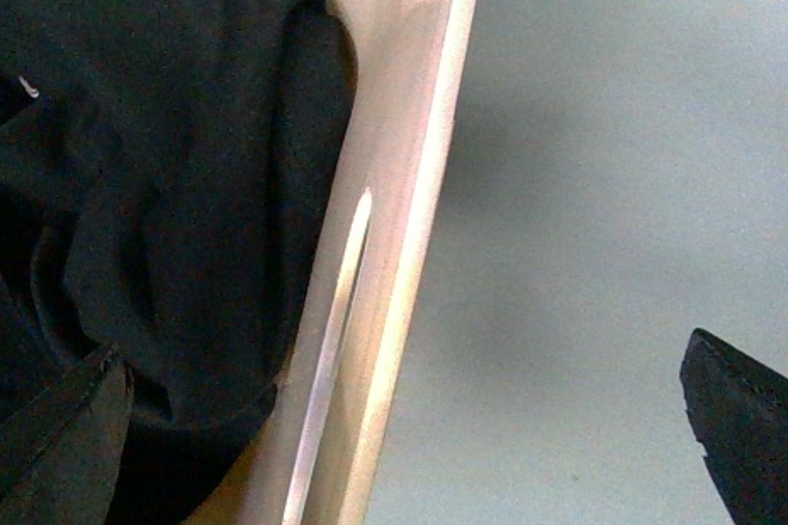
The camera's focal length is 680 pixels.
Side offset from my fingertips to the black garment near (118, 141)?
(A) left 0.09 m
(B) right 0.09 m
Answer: (A)
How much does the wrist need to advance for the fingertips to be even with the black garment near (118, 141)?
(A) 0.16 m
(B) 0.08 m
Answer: (A)
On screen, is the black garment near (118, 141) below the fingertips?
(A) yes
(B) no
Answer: (B)
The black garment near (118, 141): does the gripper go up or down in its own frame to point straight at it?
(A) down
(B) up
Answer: (A)
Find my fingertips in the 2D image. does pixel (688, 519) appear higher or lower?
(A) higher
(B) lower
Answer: (B)
